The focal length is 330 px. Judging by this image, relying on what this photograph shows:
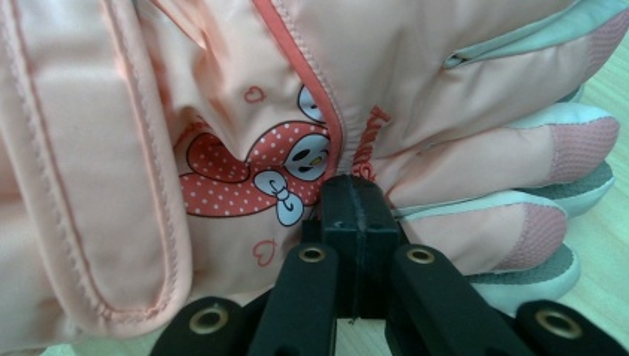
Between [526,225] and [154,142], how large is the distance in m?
0.094

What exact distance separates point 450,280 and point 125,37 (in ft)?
0.260

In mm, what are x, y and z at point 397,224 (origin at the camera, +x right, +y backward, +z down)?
(20, -78, 11)

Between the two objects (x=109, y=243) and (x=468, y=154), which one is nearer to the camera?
(x=109, y=243)

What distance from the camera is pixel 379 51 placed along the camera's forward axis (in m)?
0.074

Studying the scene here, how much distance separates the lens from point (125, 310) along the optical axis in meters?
0.071

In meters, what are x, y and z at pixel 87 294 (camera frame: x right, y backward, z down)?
(-0.047, -0.067, 0.024)

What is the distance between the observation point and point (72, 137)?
6.2cm

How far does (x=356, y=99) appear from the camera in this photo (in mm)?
79

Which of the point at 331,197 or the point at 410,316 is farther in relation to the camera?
the point at 331,197

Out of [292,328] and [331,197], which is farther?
[331,197]

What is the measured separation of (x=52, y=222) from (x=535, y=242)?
11.3 cm

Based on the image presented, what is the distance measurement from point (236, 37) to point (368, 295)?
6.7 cm

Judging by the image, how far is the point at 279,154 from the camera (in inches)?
3.18

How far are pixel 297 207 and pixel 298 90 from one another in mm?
31

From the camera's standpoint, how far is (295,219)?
0.088 m

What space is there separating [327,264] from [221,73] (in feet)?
0.154

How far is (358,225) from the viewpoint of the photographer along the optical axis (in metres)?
0.076

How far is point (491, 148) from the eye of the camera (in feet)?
0.295

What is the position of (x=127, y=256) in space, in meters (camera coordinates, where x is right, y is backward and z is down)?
(-0.040, -0.069, 0.017)

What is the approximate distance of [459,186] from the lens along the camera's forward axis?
9.2 cm
